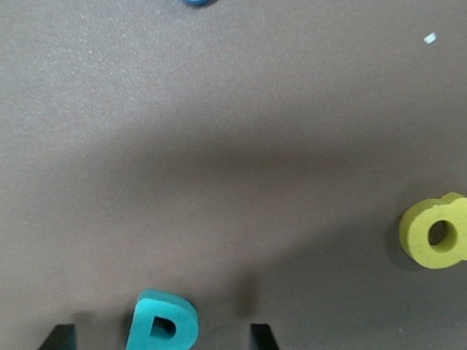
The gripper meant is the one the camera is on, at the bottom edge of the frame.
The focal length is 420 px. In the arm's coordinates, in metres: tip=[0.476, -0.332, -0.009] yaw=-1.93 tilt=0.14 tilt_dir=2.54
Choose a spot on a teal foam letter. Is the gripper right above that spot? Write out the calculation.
Teal foam letter: pixel (161, 328)
Spot straight below the gripper: (162, 342)
Offset right in the image: about 0.001 m
Offset up in the image: about 0.010 m
Image right, in the arm's axes = (cos(yaw), sin(yaw)) = (cos(-1.93), sin(-1.93)) = (-0.352, -0.936)
Image up, in the arm's axes = (-sin(yaw), cos(yaw)) = (0.936, -0.352)
Move = offset right * image right + offset up * image up = 0.001 * (-0.352, -0.936) + 0.010 * (0.936, -0.352) = (0.009, -0.004) m
New position = tip + move = (0.476, -0.332) + (0.009, -0.004) = (0.485, -0.336) m
Distance to move = sqrt(0.009^2 + (-0.004)^2) = 0.010 m
Lined up (within 0.02 m)? 0.010 < 0.02, so yes
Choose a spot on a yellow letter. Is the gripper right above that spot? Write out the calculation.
Yellow letter: pixel (441, 231)
Spot straight below the gripper: (162, 342)
Offset right in the image: about 0.105 m
Offset up in the image: about 0.046 m
Image right, in the arm's axes = (cos(yaw), sin(yaw)) = (cos(-1.93), sin(-1.93)) = (-0.352, -0.936)
Image up, in the arm's axes = (-sin(yaw), cos(yaw)) = (0.936, -0.352)
Move = offset right * image right + offset up * image up = 0.105 * (-0.352, -0.936) + 0.046 * (0.936, -0.352) = (0.006, -0.114) m
New position = tip + move = (0.476, -0.332) + (0.006, -0.114) = (0.482, -0.446) m
Distance to move = sqrt(0.006^2 + (-0.114)^2) = 0.114 m
Lined up (within 0.02 m)? 0.114 >= 0.02, so no
